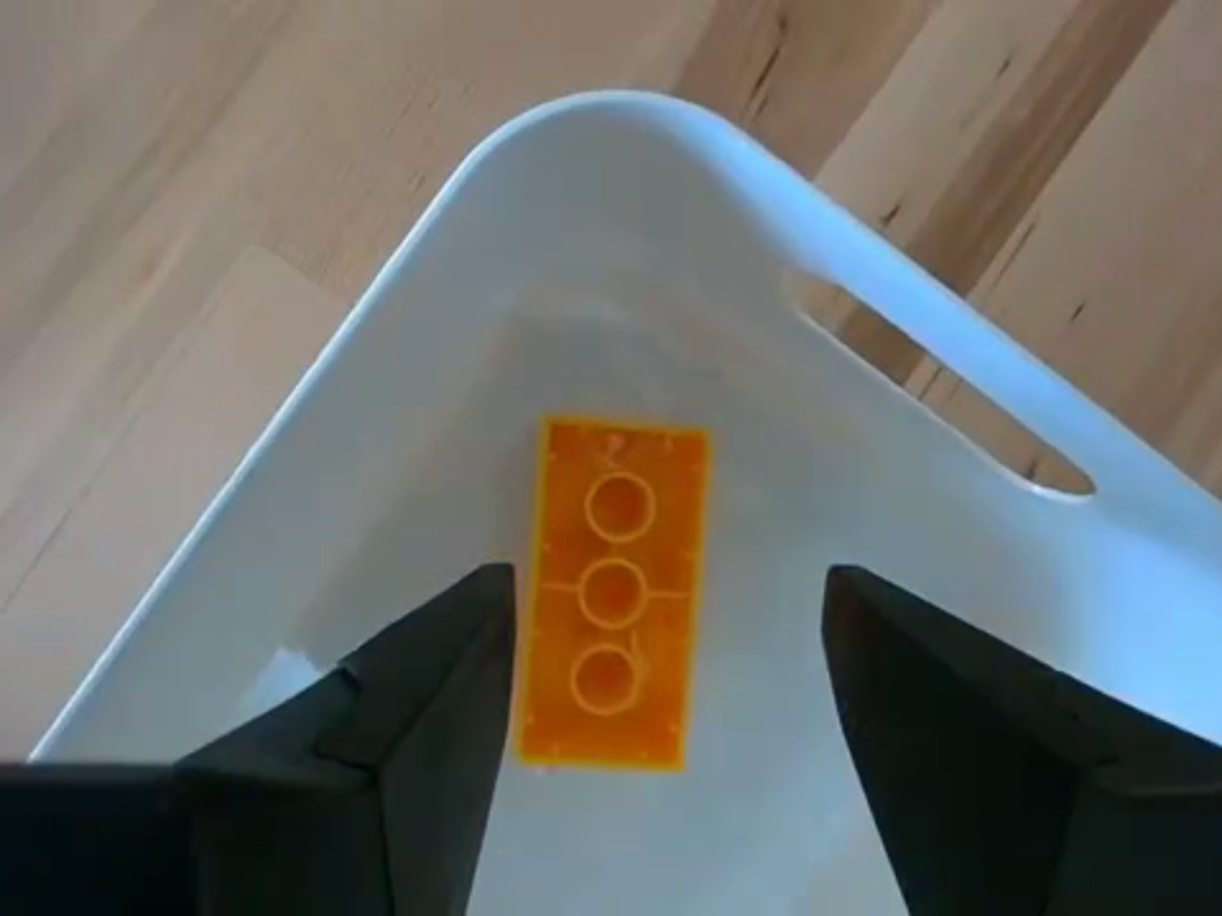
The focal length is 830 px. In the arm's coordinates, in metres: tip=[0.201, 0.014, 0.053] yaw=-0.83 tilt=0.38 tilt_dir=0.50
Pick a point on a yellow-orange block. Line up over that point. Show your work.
Yellow-orange block: at (613, 590)
Where the gripper would land: (648, 577)
Gap right in the image ~ -0.006 m
Gap up in the image ~ -0.002 m
Image right, in the arm's axes = (cos(yaw), sin(yaw)) = (cos(-0.83), sin(-0.83)) = (0.675, -0.738)
Image up, in the arm's axes = (-sin(yaw), cos(yaw)) = (0.738, 0.675)
Move = gap right * image right + gap up * image up = -0.006 * (0.675, -0.738) + (-0.002) * (0.738, 0.675) = (-0.006, 0.003) m
New position = tip + move = (0.201, 0.014) + (-0.006, 0.003) = (0.195, 0.017) m
Distance to move = sqrt((-0.006)**2 + 0.003**2) = 0.007 m
Already lined up (within 0.02 m)? 0.007 < 0.02, so yes
